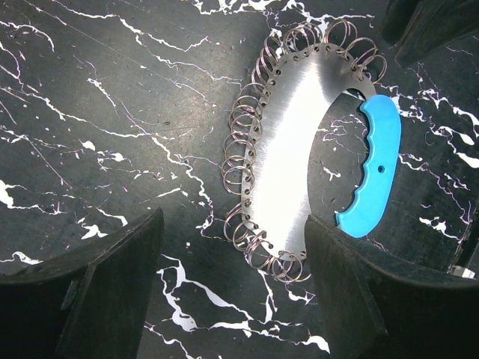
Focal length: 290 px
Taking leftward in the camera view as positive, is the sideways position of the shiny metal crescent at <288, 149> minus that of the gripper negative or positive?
negative

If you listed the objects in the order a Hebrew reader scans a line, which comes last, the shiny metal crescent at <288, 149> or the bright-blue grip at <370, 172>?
the shiny metal crescent

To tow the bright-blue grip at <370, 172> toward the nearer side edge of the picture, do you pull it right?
yes

